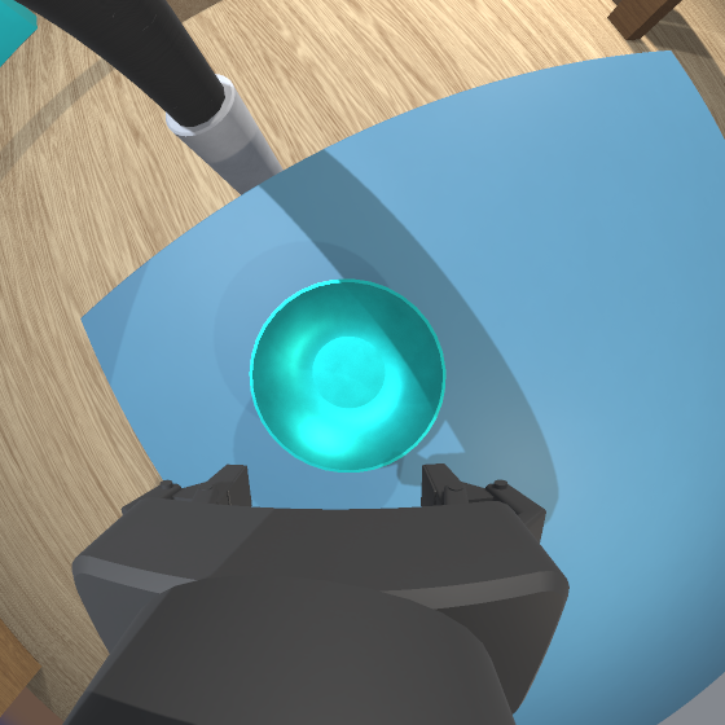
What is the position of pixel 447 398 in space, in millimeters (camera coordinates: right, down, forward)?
(89, 37, 378)

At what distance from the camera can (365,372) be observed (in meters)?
0.372

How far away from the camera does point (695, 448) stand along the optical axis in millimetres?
386

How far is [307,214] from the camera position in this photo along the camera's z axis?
356 mm

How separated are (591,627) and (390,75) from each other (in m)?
1.448

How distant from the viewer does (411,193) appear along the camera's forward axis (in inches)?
13.86

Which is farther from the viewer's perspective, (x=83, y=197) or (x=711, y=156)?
(x=83, y=197)

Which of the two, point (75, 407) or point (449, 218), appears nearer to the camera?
point (449, 218)

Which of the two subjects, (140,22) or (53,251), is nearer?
(140,22)

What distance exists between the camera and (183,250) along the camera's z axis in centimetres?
36.1

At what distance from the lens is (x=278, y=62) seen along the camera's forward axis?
0.888m

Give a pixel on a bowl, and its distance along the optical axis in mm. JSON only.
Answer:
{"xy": [347, 376], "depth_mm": 372}

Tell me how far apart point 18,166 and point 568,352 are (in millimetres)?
1966

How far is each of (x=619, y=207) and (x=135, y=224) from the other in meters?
1.228

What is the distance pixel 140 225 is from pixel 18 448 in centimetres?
112.8

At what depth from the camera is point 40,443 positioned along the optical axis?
3.478 feet

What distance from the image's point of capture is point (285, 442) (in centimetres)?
34.2

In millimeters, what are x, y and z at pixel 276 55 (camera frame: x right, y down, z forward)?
(-280, -1001, 883)
